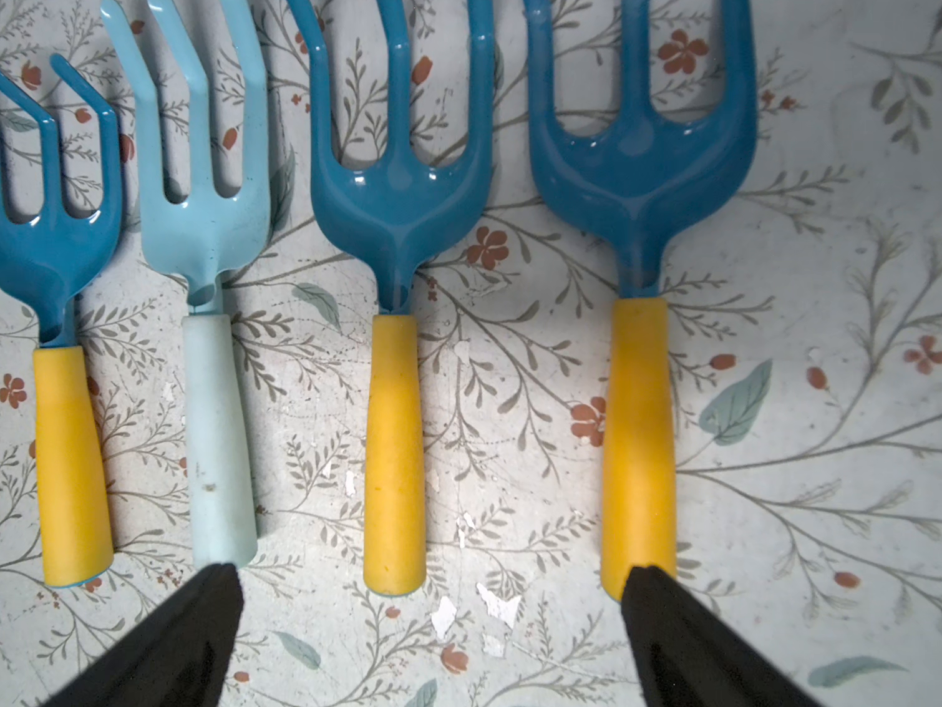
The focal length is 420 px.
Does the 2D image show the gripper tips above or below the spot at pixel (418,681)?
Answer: above
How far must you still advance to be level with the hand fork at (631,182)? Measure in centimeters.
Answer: 9.5
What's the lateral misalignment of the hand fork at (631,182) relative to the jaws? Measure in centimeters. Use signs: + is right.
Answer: 6.7
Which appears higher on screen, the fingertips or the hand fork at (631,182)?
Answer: the hand fork at (631,182)
